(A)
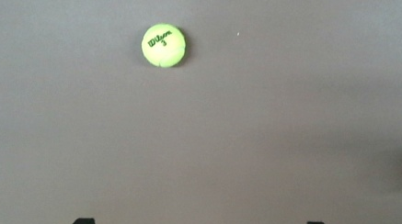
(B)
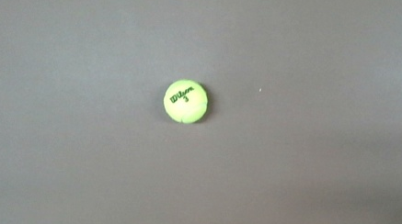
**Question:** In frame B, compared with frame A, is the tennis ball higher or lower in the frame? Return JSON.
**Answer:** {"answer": "lower"}

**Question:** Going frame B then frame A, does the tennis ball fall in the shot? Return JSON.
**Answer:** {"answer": "no"}

